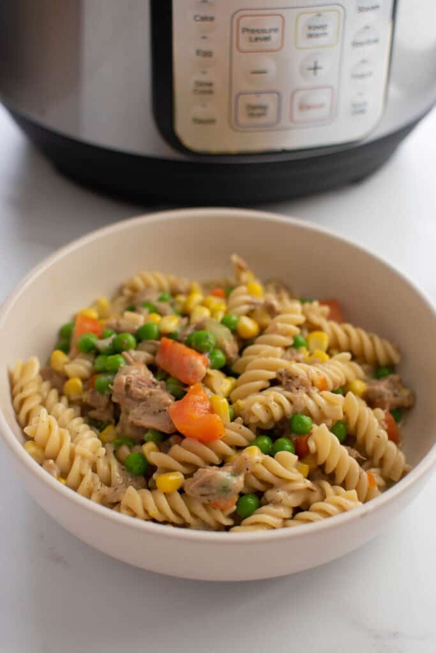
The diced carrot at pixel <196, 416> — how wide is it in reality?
21 mm.
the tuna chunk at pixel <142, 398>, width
19 mm.
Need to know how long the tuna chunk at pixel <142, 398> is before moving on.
33 mm.
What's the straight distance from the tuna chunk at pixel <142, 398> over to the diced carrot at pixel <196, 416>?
26 mm.
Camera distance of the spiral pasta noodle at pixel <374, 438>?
506 mm.
